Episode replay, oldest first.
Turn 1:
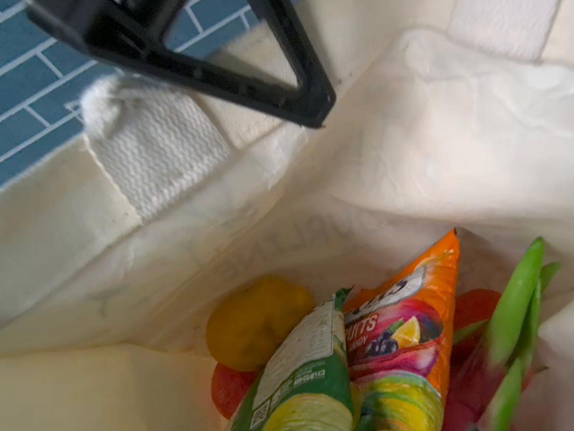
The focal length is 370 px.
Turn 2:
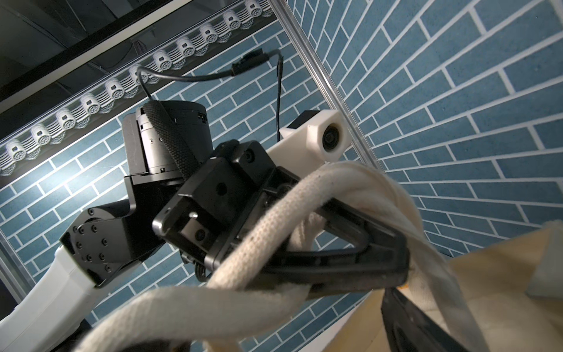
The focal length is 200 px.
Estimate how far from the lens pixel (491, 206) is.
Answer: Around 37.4 cm
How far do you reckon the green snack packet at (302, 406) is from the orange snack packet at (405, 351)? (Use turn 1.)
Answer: Around 5.5 cm
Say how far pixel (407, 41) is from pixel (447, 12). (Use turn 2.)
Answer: Around 7.3 cm
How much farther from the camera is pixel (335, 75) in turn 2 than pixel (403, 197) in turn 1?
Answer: 38.7 cm
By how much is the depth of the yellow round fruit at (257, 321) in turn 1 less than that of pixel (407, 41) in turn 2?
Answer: 8.9 cm
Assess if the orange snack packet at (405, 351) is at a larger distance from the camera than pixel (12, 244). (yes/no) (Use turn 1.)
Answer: Yes
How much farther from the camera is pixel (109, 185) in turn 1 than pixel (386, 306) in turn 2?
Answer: 4.5 cm
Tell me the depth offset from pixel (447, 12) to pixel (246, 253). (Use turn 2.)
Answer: Around -20.1 cm
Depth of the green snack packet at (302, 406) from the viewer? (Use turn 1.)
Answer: Around 16.2 cm
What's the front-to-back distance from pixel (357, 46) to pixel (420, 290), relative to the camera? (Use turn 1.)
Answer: Around 5.4 cm
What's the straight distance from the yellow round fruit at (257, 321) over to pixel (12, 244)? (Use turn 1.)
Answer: Around 16.0 cm
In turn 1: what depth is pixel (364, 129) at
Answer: Around 17.7 cm
